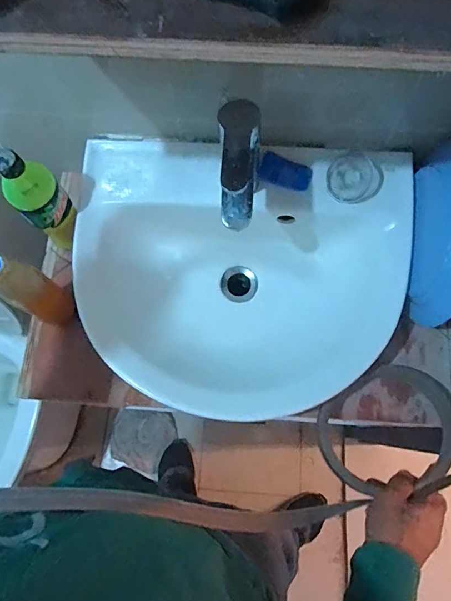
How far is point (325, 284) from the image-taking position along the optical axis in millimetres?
655

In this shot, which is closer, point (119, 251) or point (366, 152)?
point (366, 152)

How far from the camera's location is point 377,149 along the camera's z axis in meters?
0.595

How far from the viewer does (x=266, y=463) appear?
1280mm

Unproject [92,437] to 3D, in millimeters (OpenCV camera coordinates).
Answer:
(-398, 409, 1292)

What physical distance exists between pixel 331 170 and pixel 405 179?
0.109m

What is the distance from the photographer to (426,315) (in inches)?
21.99

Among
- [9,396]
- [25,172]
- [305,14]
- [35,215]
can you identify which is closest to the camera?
[305,14]

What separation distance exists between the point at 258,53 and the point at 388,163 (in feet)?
1.222

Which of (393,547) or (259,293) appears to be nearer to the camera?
(393,547)

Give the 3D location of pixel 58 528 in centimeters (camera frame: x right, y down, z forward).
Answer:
(-13.1, 17.8, 34.1)

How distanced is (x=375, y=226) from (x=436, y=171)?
10.4 cm

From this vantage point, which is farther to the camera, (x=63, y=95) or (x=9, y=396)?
(x=9, y=396)

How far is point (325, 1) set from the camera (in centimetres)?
28.4

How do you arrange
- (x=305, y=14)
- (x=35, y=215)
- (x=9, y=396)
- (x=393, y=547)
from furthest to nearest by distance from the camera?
(x=9, y=396), (x=35, y=215), (x=393, y=547), (x=305, y=14)

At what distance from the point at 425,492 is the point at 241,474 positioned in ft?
2.776

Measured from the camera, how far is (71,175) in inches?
29.19

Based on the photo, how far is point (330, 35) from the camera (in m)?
0.288

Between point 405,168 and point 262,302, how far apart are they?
11.50 inches

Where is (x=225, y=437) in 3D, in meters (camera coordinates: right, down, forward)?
(0.002, 0.418, 1.307)

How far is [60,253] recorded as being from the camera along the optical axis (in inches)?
27.48

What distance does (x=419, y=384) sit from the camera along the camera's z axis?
1.998 feet

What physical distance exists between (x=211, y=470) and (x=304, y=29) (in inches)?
48.14
